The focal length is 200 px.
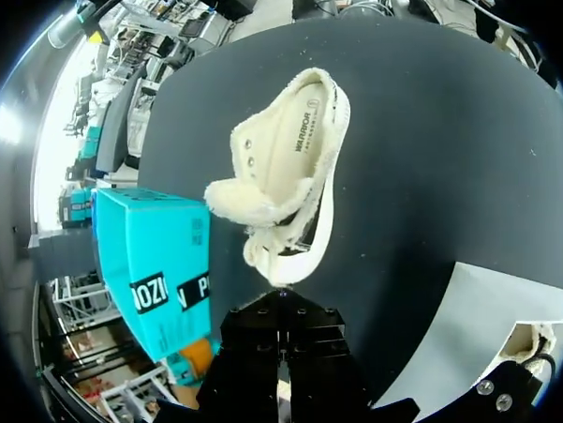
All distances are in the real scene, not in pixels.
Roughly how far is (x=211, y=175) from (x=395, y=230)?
0.30m

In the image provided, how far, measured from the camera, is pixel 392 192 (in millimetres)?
199

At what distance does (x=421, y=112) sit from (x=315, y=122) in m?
0.14

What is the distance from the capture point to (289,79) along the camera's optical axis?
257 millimetres

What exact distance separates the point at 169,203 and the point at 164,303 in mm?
164

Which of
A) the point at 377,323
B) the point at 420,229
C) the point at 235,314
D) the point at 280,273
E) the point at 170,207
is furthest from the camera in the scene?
the point at 170,207

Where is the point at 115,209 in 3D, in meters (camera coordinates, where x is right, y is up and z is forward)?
(-0.517, 0.014, 0.458)

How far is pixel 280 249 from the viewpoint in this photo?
163mm

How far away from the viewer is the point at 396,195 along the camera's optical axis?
0.20 m

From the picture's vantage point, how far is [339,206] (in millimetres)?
231

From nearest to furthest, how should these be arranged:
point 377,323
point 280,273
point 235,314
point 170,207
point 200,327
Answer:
point 235,314 < point 280,273 < point 377,323 < point 170,207 < point 200,327

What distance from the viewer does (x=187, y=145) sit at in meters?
0.38

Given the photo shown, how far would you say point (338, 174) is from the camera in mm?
230

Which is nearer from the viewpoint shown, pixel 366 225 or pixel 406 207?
pixel 406 207

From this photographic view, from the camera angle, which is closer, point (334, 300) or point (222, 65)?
point (334, 300)

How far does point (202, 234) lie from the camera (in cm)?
32.6

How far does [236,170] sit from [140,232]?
16.7 centimetres

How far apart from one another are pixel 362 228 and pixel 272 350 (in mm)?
187

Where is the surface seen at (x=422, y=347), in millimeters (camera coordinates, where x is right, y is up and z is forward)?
(181, -170, 157)

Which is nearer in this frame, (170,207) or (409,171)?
(409,171)

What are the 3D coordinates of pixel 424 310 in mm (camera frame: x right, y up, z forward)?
(178, -120, 174)

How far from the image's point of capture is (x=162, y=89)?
1.590 ft

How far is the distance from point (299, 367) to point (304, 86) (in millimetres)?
263
